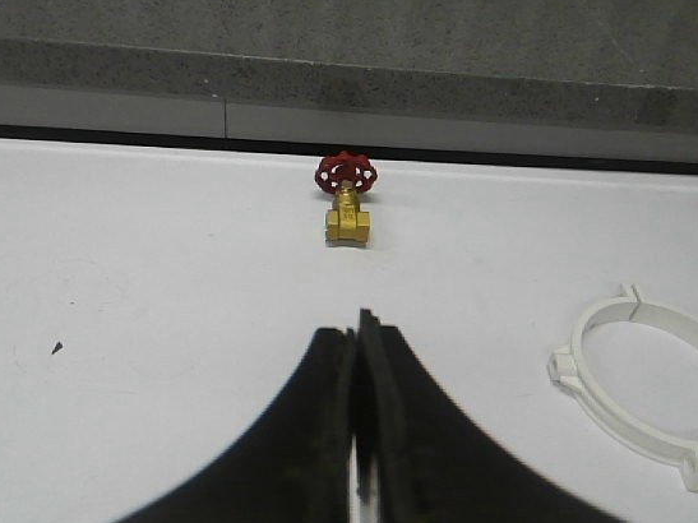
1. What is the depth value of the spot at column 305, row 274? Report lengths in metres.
0.469 m
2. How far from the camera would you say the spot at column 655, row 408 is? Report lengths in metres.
0.410 m
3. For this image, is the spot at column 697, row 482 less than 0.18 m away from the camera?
No
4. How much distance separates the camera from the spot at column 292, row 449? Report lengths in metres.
0.078 m
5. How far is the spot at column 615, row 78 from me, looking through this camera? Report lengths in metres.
0.536 m
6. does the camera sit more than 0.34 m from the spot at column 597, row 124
Yes
